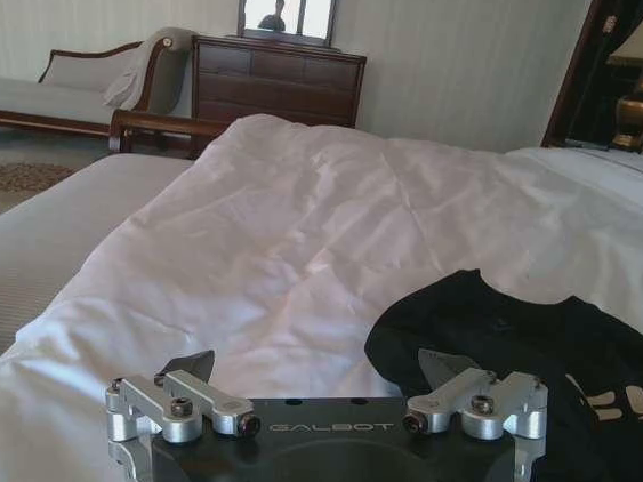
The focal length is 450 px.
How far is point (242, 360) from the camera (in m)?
0.443
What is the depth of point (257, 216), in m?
0.761
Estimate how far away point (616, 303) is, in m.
0.651
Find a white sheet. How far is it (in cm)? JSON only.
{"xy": [272, 255], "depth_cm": 64.6}
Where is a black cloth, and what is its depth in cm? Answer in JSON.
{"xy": [455, 323], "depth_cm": 50.6}
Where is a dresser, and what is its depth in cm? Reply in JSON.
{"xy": [307, 85], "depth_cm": 299.1}
